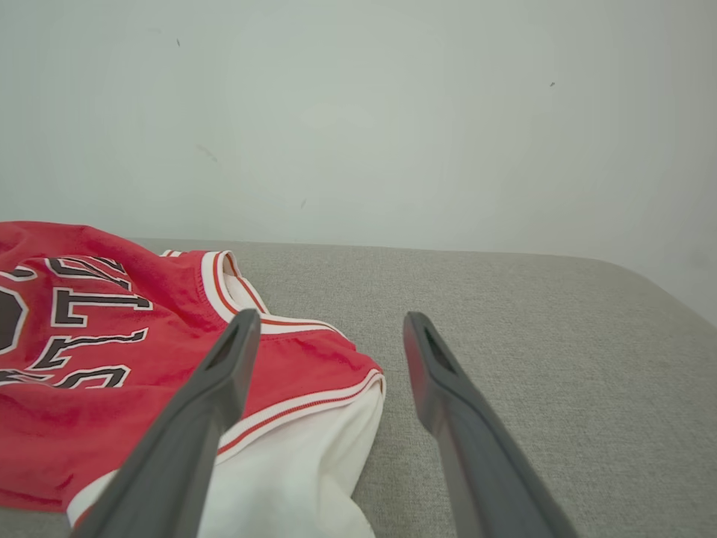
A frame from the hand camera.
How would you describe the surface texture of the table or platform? The surface is grey with a fine, speckled, fabric-like texture.
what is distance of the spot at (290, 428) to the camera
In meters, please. Approximately 0.168 meters
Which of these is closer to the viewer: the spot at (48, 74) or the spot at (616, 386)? The spot at (616, 386)
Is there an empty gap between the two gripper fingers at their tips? Yes, there is.
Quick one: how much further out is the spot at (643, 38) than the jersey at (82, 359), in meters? Approximately 0.300 meters
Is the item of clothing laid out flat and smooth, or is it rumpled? It is rumpled.
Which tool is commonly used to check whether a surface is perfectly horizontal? A spirit level.
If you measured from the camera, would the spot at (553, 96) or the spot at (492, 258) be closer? The spot at (492, 258)
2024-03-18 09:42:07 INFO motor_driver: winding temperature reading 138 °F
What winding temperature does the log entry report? 138 °F
